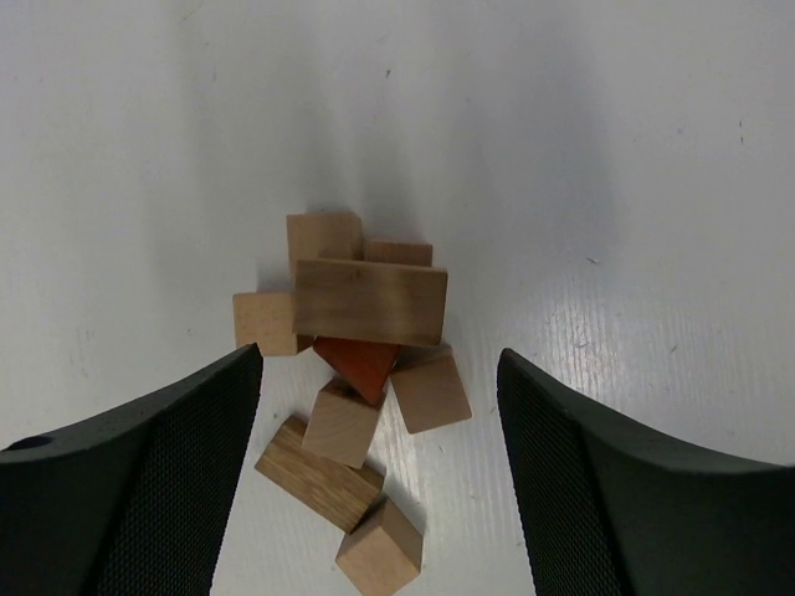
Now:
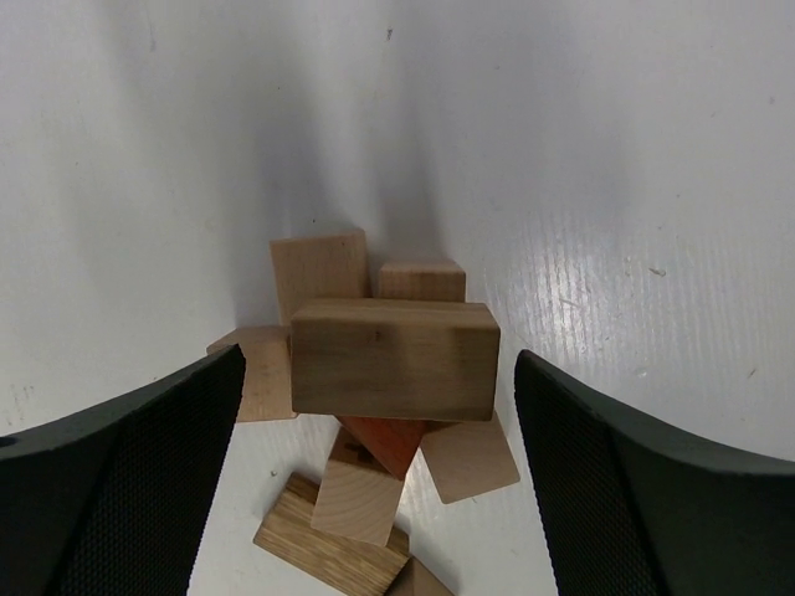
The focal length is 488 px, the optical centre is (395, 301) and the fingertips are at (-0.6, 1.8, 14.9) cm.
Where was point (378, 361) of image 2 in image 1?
[357, 294]
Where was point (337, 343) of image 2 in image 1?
[328, 279]
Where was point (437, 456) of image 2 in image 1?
[406, 393]
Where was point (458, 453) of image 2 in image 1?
[423, 390]
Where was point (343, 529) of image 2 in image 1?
[327, 451]
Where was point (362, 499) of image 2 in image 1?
[343, 426]
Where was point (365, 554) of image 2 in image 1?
[345, 483]
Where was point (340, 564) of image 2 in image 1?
[324, 491]
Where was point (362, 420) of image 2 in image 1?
[344, 348]
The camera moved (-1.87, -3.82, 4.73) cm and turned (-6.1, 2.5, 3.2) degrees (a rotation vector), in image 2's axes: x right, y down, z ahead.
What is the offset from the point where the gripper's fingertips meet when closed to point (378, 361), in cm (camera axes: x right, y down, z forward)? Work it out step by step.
Match in image 1: (357, 294)
Lens distortion: small
Without the rotation = (357, 294) rotated by (6.1, -2.5, -3.2) degrees = (333, 244)
Disparity in y = 244 - 361 = -117 px
Pixels from centre = 244 - 301 = -57 px
Depth = (focal length × move down - pixels from centre × move ahead) / disparity = (488 × (-3.82) - (-57) × 4.73) / (-117) = (-1864.16 - (-269.61)) / (-117) = -1594.55 / (-117) = 13.6 cm
Right of the camera = (x - centre x) × depth / focal length = (378 - 395) × 13.6 / 488 = -0.5 cm
Down from the camera = (y - centre y) × depth / focal length = (361 - 301) × 13.6 / 488 = 1.7 cm
Offset = (right, down, depth) - fingertips = (-0.5, 1.7, 13.6) - (-0.6, 1.8, 14.9) = (0.1, -0.1, -1.3) cm
Would the fingertips close on that exact spot? maybe
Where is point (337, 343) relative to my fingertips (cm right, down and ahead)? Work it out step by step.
Match in image 1: (328, 279)
Lens distortion: small
Without the rotation = (328, 279) rotated by (6.1, -2.5, -3.2) degrees = (303, 231)
Disparity in y = 231 - 343 = -112 px
Pixels from centre = 231 - 301 = -70 px
Depth = (focal length × move down - pixels from centre × move ahead) / disparity = (488 × (-3.82) - (-70) × 4.73) / (-112) = (-1864.16 - (-331.1)) / (-112) = -1533.06 / (-112) = 13.7 cm
Right of the camera = (x - centre x) × depth / focal length = (337 - 395) × 13.7 / 488 = -1.6 cm
Down from the camera = (y - centre y) × depth / focal length = (343 - 301) × 13.7 / 488 = 1.2 cm
Offset = (right, down, depth) - fingertips = (-1.6, 1.2, 13.7) - (-0.6, 1.8, 14.9) = (-1.0, -0.6, -1.2) cm
Would the fingertips close on that exact spot? maybe
